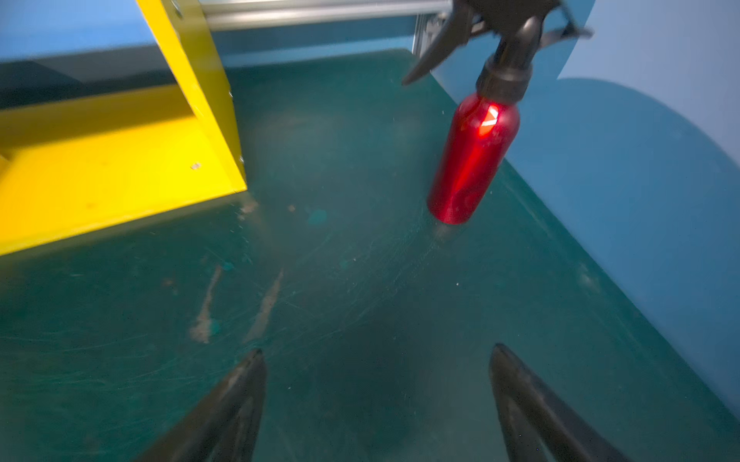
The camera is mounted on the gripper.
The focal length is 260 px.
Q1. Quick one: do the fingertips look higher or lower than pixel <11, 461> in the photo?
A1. higher

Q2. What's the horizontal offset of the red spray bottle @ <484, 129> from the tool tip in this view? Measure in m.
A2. right by 0.080 m

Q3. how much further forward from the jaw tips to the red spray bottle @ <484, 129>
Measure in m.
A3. about 0.125 m

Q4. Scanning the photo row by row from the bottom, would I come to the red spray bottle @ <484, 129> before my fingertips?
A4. no

